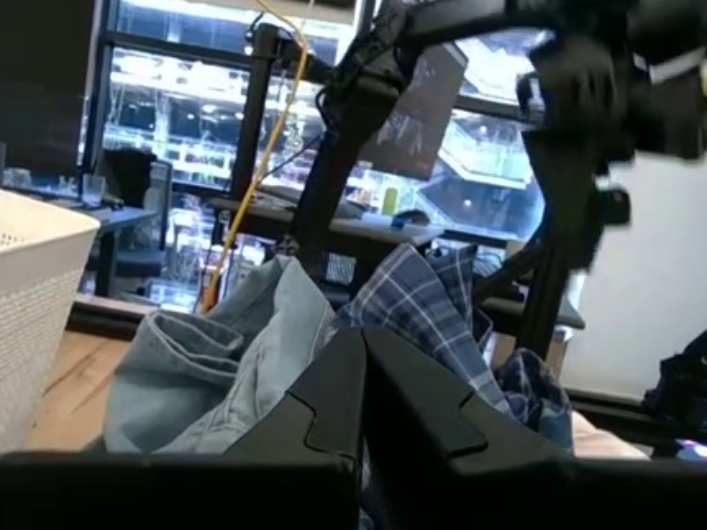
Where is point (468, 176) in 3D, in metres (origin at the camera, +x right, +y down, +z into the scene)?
(0.657, -0.519, 3.187)

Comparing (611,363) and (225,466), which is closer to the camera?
(225,466)

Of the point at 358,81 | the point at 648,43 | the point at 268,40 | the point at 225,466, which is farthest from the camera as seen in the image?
the point at 268,40

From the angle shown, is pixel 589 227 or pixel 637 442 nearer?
pixel 589 227

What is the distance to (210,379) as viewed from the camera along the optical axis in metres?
0.374

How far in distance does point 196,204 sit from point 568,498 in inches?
129.64

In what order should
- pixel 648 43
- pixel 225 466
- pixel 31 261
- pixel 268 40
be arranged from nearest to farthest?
pixel 225 466 → pixel 31 261 → pixel 648 43 → pixel 268 40

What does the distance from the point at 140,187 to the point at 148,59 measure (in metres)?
0.804

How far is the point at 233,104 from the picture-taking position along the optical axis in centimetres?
312.7

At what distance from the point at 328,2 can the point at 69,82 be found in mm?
1557

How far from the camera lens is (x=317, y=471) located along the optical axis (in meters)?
0.035

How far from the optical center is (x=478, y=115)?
3137 millimetres

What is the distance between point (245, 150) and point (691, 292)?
2771 millimetres

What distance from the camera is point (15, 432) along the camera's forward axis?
295mm

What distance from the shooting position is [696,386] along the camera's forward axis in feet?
2.548

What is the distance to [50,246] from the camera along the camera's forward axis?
0.834 ft

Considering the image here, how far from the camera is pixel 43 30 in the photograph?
2669 mm

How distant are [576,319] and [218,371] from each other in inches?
27.38

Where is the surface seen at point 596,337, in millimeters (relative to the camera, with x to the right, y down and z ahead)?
(1324, 398, 3073)

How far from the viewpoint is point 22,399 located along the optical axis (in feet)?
0.935

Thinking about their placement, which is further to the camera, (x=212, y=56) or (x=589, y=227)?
(x=212, y=56)

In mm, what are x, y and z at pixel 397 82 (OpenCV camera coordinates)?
(48, -206, 606)

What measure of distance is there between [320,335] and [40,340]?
0.549ft
